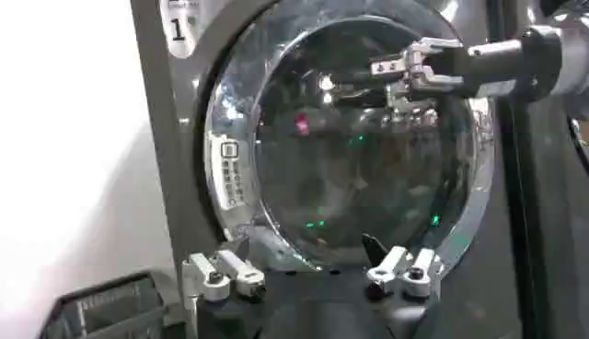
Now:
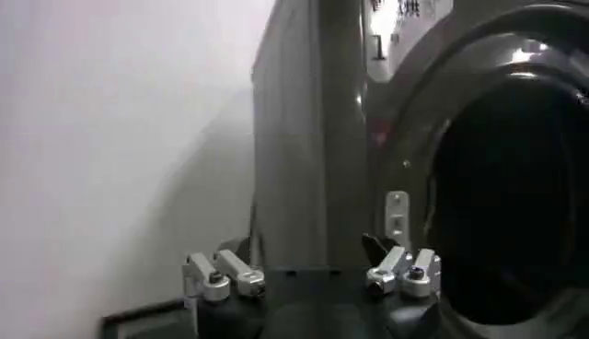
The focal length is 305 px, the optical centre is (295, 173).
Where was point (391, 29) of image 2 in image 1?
[186, 12]
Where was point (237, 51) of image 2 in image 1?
hidden
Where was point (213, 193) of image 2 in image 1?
[151, 176]
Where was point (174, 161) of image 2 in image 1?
[108, 151]
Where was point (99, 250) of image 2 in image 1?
[49, 238]
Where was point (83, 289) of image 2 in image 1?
[39, 274]
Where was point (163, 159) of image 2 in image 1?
[97, 150]
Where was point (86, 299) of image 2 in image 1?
[43, 283]
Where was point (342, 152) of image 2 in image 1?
[162, 120]
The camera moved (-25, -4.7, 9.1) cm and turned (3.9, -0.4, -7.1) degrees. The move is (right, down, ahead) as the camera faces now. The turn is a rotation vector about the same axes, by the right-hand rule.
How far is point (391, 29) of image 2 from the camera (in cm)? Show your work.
Match in image 1: (186, 12)
Lens distortion: small
With the camera's turn undone = (186, 12) rotated by (-3.9, 0.4, 7.1) degrees = (211, 26)
Parallax in x = 211 - 391 = -180 px
Pixels from centre = 211 - 295 = -84 px
Depth = (focal length × move right - pixels from centre × move ahead) / parallax = (305 × (-25) - (-84) × 9.1) / (-180) = (-7625 - (-764.4)) / (-180) = -6860.6 / (-180) = 38.1 cm
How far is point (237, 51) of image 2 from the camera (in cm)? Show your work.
Match in image 1: hidden, so can't triangulate
Estimated depth ≈ 103.6 cm
